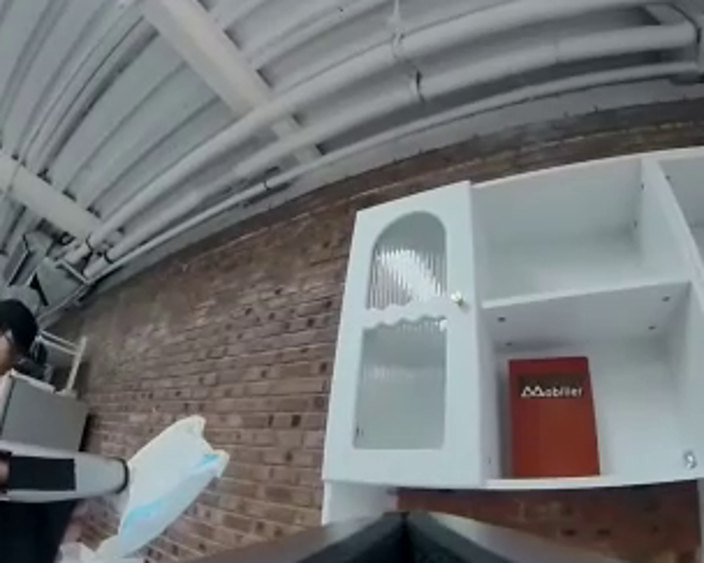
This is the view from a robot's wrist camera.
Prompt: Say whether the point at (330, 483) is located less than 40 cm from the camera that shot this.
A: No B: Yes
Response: A: No

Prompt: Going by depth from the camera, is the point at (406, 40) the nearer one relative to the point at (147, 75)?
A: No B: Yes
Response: B: Yes

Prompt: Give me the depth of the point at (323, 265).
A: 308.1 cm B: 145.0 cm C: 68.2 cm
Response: B: 145.0 cm

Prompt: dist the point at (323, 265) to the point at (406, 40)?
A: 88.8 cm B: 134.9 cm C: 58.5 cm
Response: A: 88.8 cm

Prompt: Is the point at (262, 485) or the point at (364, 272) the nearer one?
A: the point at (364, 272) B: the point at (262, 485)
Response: A: the point at (364, 272)

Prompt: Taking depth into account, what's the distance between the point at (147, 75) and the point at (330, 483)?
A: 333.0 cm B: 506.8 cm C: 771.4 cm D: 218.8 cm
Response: D: 218.8 cm

